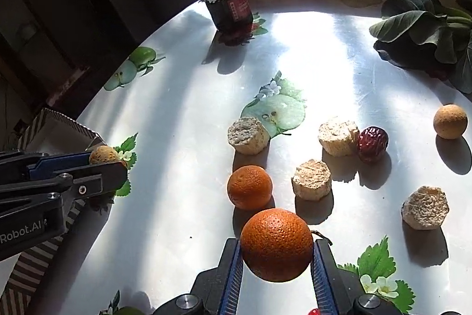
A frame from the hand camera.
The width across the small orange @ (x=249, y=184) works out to 3.1 cm.
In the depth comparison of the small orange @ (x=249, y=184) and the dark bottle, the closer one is the small orange.
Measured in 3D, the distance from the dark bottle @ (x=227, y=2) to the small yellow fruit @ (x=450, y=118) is 30.8 cm.
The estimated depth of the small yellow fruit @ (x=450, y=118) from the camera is 17.1 cm.
